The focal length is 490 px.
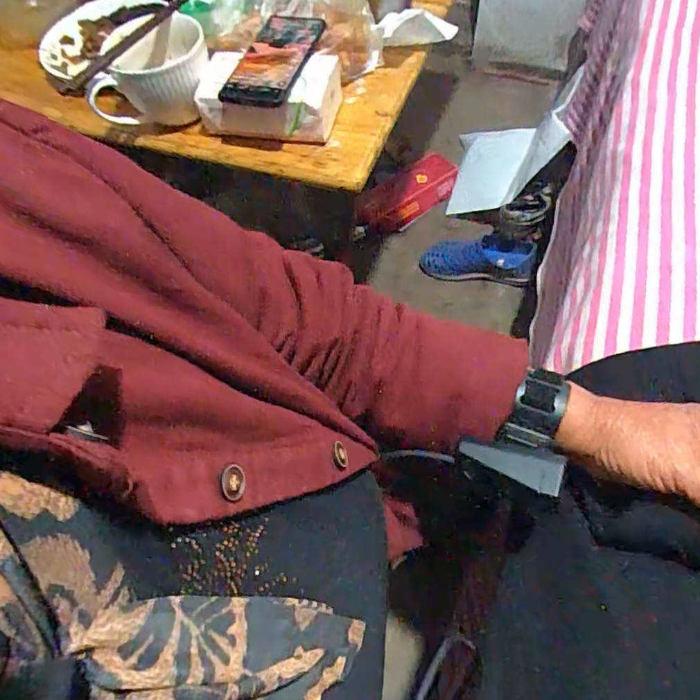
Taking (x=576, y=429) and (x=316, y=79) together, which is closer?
(x=576, y=429)

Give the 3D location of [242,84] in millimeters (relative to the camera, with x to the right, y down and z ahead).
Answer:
(-132, -324, 602)

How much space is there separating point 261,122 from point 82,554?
567 mm

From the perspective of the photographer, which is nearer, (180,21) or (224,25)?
(180,21)

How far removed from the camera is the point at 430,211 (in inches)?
51.72

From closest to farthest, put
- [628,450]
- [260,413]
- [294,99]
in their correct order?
[260,413] → [628,450] → [294,99]

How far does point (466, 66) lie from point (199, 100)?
4.706ft

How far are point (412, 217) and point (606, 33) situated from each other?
58.9 cm

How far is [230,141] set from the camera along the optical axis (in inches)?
25.62

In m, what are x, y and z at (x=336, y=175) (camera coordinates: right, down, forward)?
(-0.016, -0.210, 0.593)

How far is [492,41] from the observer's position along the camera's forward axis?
1.616 m

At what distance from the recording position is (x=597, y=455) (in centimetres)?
32.1

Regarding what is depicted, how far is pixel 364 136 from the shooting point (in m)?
0.640

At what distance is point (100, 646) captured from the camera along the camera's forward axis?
6.39 inches

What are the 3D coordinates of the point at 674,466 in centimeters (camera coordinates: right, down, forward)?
(19.4, 7.0, 29.5)

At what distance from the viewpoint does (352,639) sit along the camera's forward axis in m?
0.266

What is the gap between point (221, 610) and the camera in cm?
20.5

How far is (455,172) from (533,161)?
0.838 ft

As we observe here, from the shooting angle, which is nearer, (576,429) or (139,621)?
(139,621)

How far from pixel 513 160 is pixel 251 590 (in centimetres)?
132.4

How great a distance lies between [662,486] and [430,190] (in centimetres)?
115.6

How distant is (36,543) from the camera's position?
154 mm

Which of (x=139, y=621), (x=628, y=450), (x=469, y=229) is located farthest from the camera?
(x=469, y=229)
